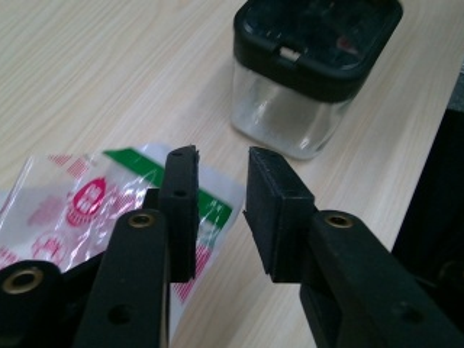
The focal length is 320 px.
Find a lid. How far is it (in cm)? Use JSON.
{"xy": [311, 42], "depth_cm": 15.4}
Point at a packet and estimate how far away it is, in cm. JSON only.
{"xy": [74, 192], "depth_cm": 17.3}
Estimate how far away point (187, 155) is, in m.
0.103
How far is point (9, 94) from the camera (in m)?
0.261
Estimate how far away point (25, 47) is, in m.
0.286
